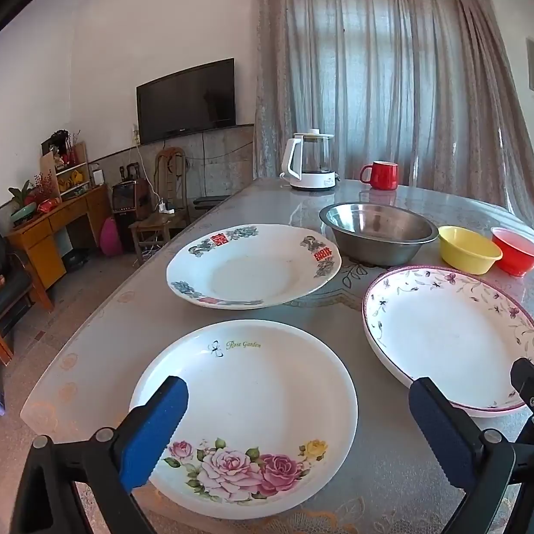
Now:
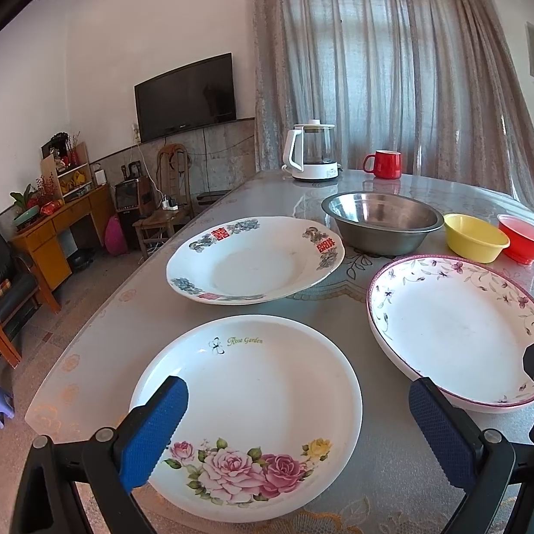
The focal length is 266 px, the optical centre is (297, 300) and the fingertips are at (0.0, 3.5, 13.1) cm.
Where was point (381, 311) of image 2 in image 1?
[375, 319]
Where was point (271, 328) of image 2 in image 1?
[269, 332]
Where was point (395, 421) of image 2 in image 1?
[388, 425]
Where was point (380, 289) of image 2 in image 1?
[375, 298]
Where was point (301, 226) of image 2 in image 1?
[299, 235]
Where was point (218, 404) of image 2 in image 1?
[217, 405]
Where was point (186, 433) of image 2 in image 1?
[185, 432]
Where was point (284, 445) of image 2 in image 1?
[282, 445]
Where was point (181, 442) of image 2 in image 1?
[180, 441]
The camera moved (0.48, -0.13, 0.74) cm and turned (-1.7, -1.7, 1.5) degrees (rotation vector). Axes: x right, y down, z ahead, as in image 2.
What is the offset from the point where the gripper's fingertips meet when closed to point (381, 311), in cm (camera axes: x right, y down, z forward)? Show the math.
Same point in image 1: (375, 319)
Lens distortion: small
Without the rotation = (375, 319) rotated by (1.7, 1.7, -1.5) degrees = (384, 309)
Shift in x = 384 - 381 = 3 px, too small to triangulate
Estimated depth: about 23.4 cm
Right of the camera: about 7.6 cm
Down from the camera: about 1.0 cm
Offset = (right, down, depth) - fingertips = (7.6, 1.0, 23.4) - (0.0, 3.5, 13.1) = (7.6, -2.5, 10.3) cm
Between the fingers? no
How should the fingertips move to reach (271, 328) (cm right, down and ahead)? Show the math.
Same point in image 1: (269, 332)
Lens distortion: small
Without the rotation = (269, 332) rotated by (1.7, 1.7, -1.5) degrees = (278, 325)
Shift in x = 278 - 271 = 7 px, too small to triangulate
Estimated depth: about 20.4 cm
Right of the camera = (x - centre x) * depth / focal length = (271 - 297) * 20.4 / 266 = -2.0 cm
Down from the camera = (y - centre y) * depth / focal length = (328 - 300) * 20.4 / 266 = 2.1 cm
Offset = (right, down, depth) - fingertips = (-2.0, 2.1, 20.4) - (0.0, 3.5, 13.1) = (-2.0, -1.4, 7.3) cm
Between the fingers? no
